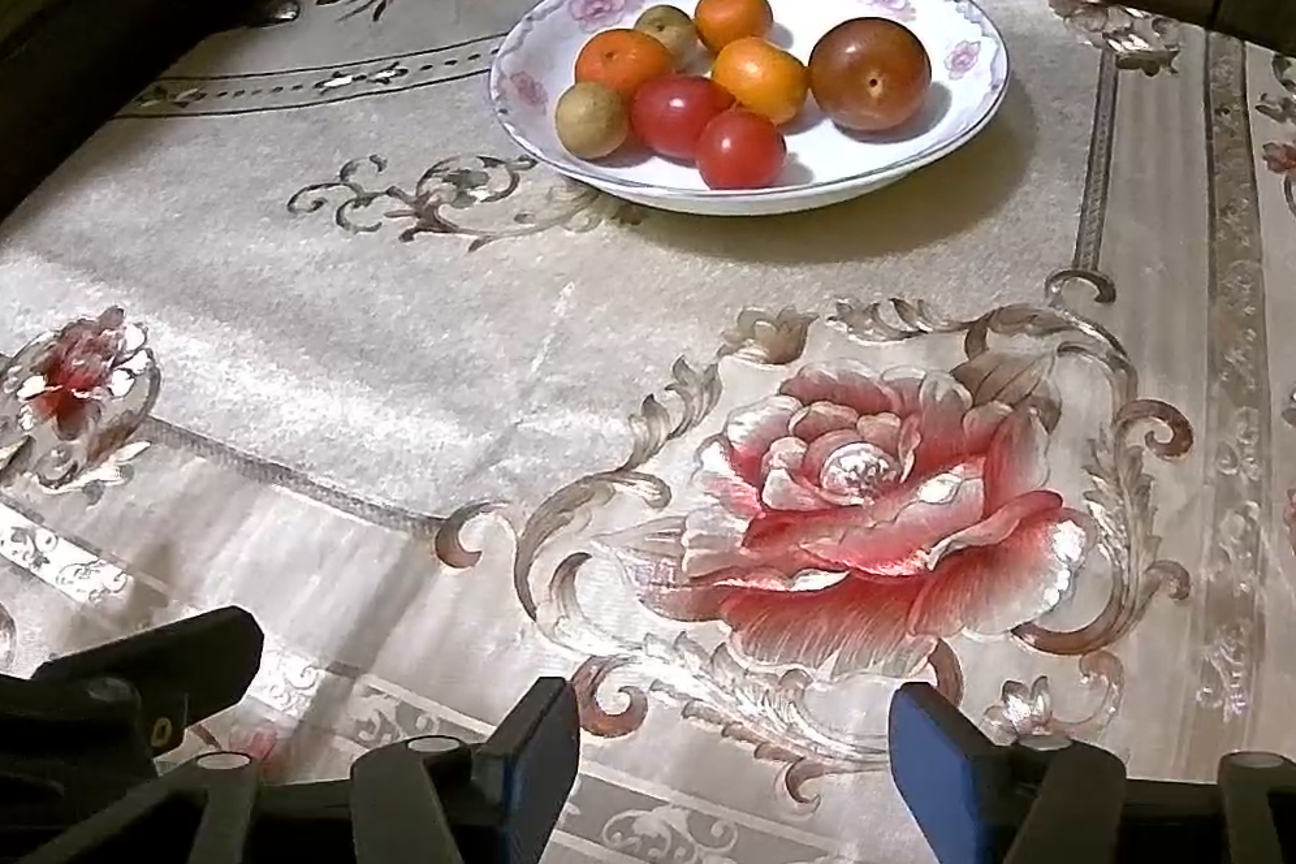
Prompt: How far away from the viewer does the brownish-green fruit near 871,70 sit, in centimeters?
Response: 29.2 centimeters

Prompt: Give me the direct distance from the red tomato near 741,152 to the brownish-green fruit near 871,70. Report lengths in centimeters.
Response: 5.5 centimeters

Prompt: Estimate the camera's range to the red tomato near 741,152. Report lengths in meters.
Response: 0.281 meters

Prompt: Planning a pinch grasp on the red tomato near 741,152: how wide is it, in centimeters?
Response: 2.7 centimeters

